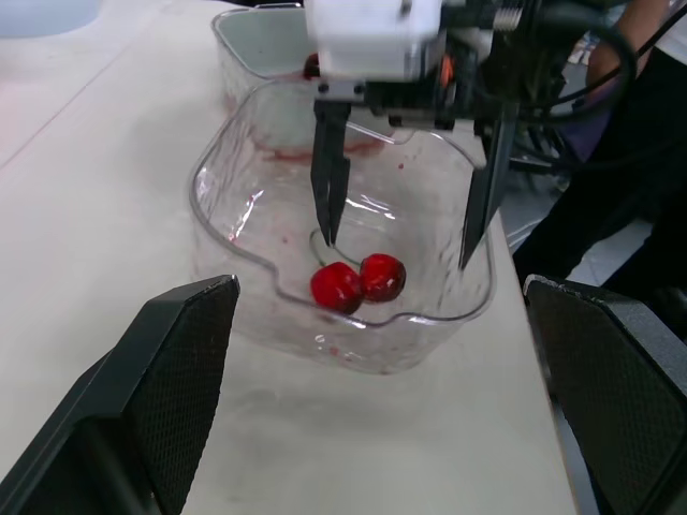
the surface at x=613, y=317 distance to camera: 0.07 m
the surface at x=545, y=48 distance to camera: 0.17 m
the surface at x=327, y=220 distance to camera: 0.26 m
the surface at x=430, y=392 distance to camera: 0.24 m
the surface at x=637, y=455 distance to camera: 0.06 m
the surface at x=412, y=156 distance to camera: 0.38 m
